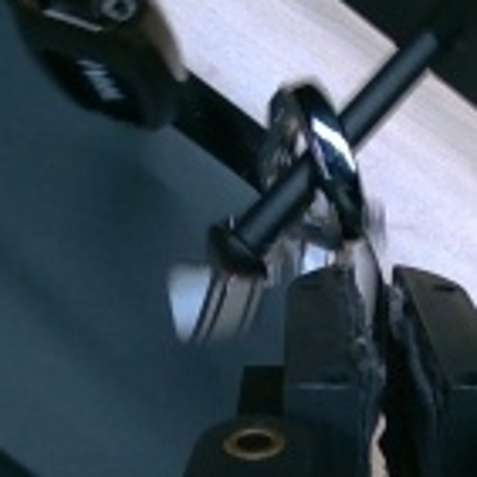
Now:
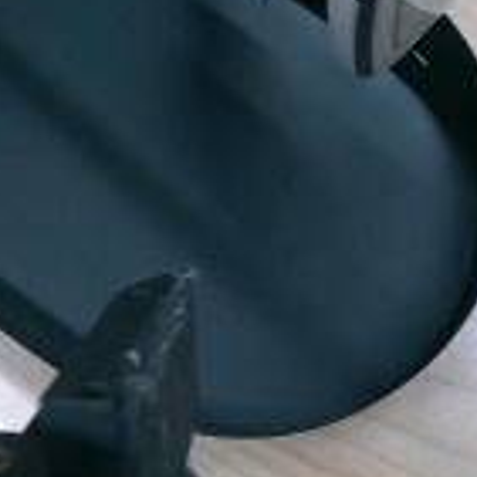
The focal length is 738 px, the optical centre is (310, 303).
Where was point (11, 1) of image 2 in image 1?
out of view
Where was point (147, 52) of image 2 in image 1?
[86, 204]
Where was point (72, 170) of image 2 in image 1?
[15, 312]
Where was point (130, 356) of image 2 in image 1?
on the gripper
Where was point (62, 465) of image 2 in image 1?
on the gripper
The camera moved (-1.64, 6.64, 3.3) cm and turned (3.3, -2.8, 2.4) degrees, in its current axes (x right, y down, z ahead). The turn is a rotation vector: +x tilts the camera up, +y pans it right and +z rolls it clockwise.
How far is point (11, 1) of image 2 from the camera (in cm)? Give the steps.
Same point in image 1: out of view, so can't triangulate
Depth by eye ≈ 24.7 cm
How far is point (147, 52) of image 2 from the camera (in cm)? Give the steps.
Same point in image 1: (86, 204)
Lens distortion: small
Corrected for the turn = (86, 204) rotated by (-3.3, 2.8, -2.4) degrees = (123, 257)
Parallax in y = 257 - 52 = 205 px
Pixels from centre = 257 - 303 = -46 px
Depth = (focal length × move down - pixels from centre × move ahead) / parallax = (738 × 6.64 - (-46) × 3.3) / 205 = (4900.32 - (-151.8)) / 205 = 5052.12 / 205 = 24.6 cm
